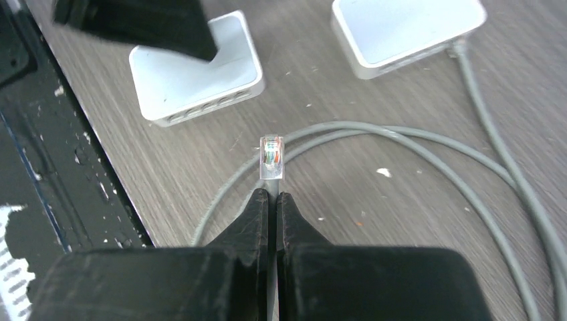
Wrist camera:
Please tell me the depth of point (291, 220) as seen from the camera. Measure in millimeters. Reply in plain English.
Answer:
Along the camera's viewing axis, point (291, 220) is 101 millimetres out.
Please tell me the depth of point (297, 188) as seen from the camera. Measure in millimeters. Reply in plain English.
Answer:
Along the camera's viewing axis, point (297, 188) is 236 millimetres out.
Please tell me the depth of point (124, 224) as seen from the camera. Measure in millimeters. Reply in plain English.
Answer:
Along the camera's viewing axis, point (124, 224) is 243 millimetres out.
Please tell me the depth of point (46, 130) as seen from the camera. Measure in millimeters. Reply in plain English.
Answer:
Along the camera's viewing axis, point (46, 130) is 263 millimetres out.
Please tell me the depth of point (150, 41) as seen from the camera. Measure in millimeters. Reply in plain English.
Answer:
Along the camera's viewing axis, point (150, 41) is 160 millimetres out.
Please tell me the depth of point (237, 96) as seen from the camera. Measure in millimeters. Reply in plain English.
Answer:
Along the camera's viewing axis, point (237, 96) is 245 millimetres out.
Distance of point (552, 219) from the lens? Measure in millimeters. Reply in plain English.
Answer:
Point (552, 219) sits 215 millimetres from the camera.
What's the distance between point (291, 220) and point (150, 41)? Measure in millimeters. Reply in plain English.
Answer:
The Euclidean distance from point (291, 220) to point (150, 41) measures 131 millimetres.
